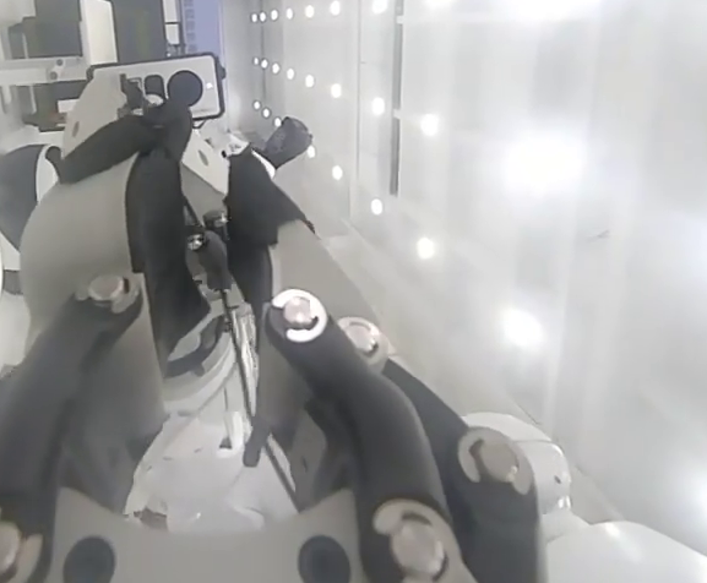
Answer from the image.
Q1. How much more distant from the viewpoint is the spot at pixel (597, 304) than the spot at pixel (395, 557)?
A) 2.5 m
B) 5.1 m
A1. B

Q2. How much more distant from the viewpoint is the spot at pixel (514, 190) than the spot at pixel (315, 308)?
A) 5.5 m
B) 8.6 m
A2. A

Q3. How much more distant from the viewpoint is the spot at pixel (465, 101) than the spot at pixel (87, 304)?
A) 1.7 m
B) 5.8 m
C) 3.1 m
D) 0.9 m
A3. B

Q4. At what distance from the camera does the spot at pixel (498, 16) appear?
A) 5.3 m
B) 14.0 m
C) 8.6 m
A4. A

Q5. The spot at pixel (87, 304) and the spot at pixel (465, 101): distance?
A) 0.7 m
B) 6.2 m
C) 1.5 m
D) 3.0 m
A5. B

